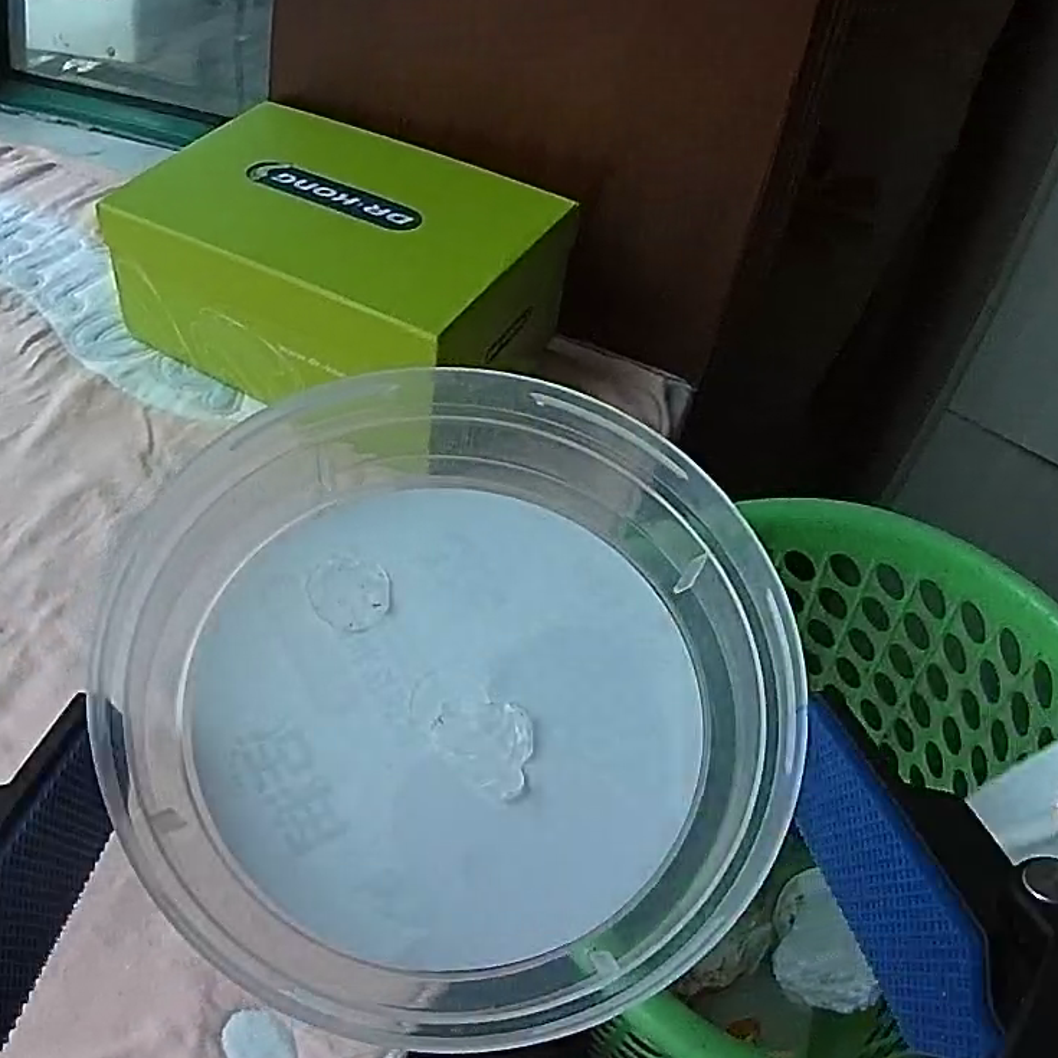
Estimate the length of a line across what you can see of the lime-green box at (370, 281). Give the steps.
True span ≈ 24.1 cm
Endpoints: (102, 199), (548, 337)
Span in the image = √((548 − 102)² + (337 − 199)²) = 467 px
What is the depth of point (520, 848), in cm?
10.8
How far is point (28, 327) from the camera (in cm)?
46.8
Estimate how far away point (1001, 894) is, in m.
0.068
